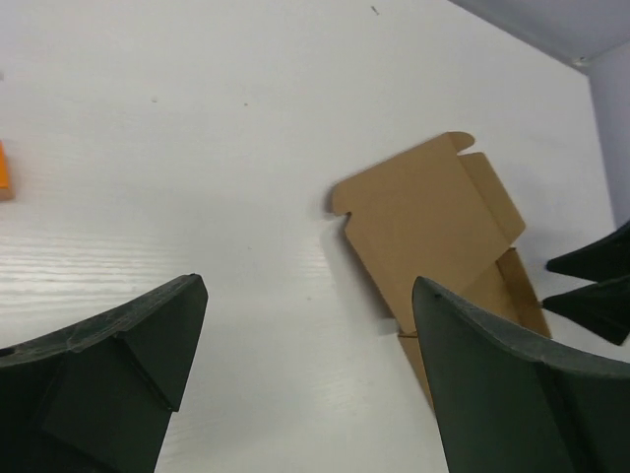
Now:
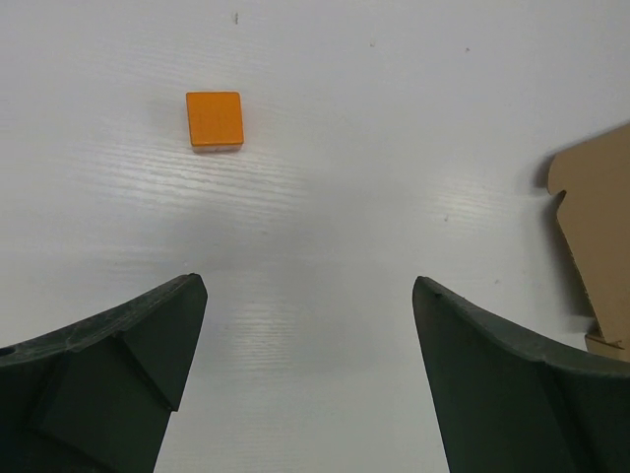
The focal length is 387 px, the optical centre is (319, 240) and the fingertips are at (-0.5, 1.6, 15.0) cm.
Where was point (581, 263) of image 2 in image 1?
[373, 271]
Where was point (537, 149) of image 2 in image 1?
[322, 181]
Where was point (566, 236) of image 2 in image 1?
[356, 249]
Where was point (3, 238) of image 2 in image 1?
out of view
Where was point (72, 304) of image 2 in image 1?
out of view
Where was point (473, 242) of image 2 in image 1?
[280, 266]
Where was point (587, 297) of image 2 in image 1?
[384, 300]
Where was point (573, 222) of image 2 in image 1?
[360, 237]
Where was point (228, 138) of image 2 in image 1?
out of view
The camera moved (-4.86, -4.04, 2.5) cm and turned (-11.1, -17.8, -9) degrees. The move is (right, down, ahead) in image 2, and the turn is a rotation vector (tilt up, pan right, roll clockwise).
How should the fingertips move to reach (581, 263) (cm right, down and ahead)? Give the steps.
Match in image 1: (373, 271)
Lens distortion: small
Without the rotation = (373, 271) rotated by (11.1, 17.8, 9) degrees = (505, 214)
Parallax in x = 505 - 581 = -76 px
Pixels from centre = 505 - 319 = 186 px
Depth = (focal length * move right - pixels from centre * move ahead) / parallax = (387 * (-4.86) - 186 * 2.5) / (-76) = (-1880.82 - 465) / (-76) = -2345.82 / (-76) = 30.9 cm
Right of the camera: about 21.3 cm
Down from the camera: about 1.9 cm
Offset = (right, down, depth) - fingertips = (21.3, 1.9, 30.9) - (-0.5, 1.6, 15.0) = (21.8, 0.3, 15.9) cm
Between the fingers? no
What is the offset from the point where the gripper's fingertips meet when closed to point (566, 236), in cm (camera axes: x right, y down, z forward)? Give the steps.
Match in image 1: (356, 249)
Lens distortion: small
Without the rotation = (356, 249) rotated by (11.1, 17.8, 9) degrees = (491, 187)
Parallax in x = 491 - 566 = -75 px
Pixels from centre = 491 - 319 = 172 px
Depth = (focal length * move right - pixels from centre * move ahead) / parallax = (387 * (-4.86) - 172 * 2.5) / (-75) = (-1880.82 - 430) / (-75) = -2310.82 / (-75) = 30.8 cm
Right of the camera: about 20.0 cm
Down from the camera: about -0.3 cm
Offset = (right, down, depth) - fingertips = (20.0, -0.3, 30.8) - (-0.5, 1.6, 15.0) = (20.5, -1.9, 15.8) cm
Between the fingers? no
